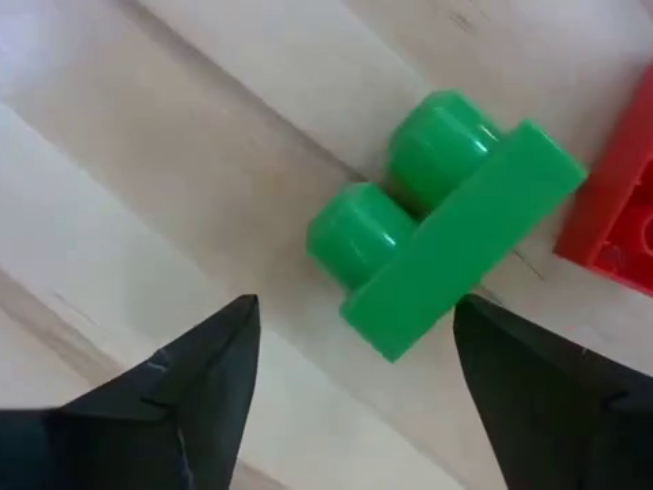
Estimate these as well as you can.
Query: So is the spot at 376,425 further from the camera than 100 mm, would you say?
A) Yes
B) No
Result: A
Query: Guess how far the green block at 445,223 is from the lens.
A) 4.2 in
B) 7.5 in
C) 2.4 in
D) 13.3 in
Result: A
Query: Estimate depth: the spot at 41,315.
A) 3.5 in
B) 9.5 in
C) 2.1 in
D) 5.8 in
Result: D
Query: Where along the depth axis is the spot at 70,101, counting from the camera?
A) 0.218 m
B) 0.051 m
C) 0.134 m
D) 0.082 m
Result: C
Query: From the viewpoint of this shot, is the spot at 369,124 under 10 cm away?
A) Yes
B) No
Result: B
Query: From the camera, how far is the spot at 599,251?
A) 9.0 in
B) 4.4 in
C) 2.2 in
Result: B
